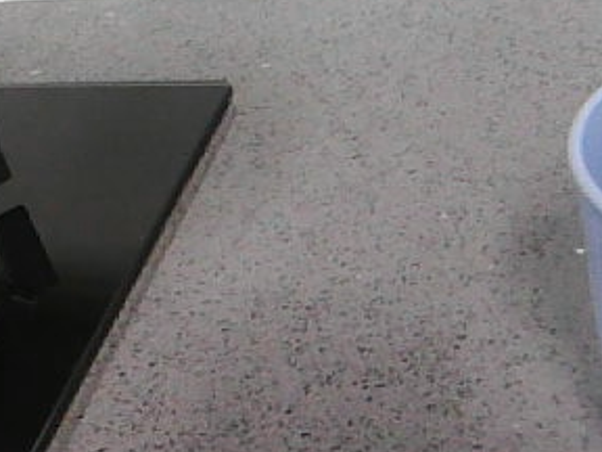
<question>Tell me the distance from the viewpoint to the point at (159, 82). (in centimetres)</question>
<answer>50.2 centimetres</answer>
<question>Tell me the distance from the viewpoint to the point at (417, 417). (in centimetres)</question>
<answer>33.4 centimetres</answer>
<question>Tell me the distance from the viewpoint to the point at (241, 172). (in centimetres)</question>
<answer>45.1 centimetres</answer>
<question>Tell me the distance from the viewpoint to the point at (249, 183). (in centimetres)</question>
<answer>44.5 centimetres</answer>
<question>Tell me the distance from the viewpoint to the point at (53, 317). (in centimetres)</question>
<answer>38.7 centimetres</answer>
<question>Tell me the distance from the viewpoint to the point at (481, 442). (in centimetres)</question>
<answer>32.2 centimetres</answer>
